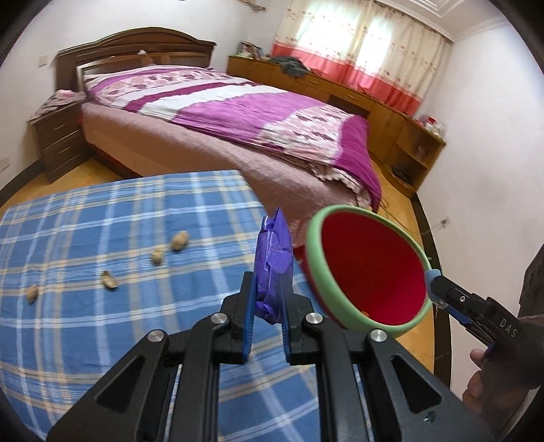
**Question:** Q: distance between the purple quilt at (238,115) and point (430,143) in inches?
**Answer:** 87.2 inches

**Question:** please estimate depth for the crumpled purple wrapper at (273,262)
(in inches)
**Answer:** 5.0 inches

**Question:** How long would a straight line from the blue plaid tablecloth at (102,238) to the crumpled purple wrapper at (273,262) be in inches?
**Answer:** 10.0 inches

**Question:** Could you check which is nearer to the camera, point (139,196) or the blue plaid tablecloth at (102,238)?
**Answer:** the blue plaid tablecloth at (102,238)

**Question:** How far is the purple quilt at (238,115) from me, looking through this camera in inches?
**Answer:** 30.3 inches

